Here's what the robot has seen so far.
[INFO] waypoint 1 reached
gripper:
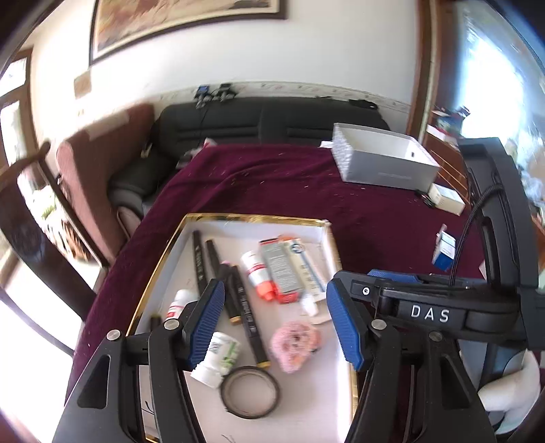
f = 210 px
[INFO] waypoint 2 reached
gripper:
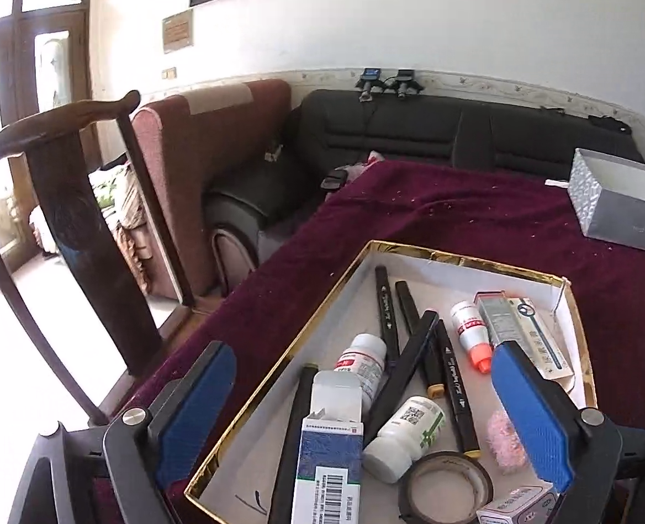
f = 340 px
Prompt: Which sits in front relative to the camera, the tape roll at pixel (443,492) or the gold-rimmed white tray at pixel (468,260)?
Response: The tape roll.

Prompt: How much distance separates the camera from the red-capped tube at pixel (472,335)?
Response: 26 centimetres.

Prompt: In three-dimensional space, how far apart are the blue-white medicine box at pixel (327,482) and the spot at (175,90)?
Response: 254 centimetres.

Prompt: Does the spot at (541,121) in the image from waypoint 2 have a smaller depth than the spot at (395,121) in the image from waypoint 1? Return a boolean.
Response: True

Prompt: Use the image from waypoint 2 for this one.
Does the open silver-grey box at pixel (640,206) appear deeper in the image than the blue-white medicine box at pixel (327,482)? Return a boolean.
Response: True

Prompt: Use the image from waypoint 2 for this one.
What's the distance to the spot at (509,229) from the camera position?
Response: 46 centimetres.

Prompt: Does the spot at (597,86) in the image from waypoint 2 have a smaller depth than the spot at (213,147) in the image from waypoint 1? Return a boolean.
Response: False

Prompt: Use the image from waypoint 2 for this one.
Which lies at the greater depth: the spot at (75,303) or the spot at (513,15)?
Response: The spot at (75,303).

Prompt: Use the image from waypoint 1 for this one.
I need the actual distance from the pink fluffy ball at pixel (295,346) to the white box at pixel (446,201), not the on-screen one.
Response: 55 centimetres.

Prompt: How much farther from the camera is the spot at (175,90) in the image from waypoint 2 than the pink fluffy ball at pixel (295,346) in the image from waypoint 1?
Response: 185 centimetres.

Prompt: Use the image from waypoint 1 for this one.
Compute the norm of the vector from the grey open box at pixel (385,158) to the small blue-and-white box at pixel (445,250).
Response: 26 centimetres.

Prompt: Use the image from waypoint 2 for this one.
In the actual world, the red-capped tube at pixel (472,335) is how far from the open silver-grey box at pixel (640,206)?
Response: 41 centimetres.

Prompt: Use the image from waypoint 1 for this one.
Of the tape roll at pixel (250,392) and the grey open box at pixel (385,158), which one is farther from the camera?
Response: The grey open box.

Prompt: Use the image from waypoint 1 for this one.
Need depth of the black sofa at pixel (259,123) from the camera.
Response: 131 centimetres.

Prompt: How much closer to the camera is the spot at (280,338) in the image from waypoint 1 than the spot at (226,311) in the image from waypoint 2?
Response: 14 centimetres.

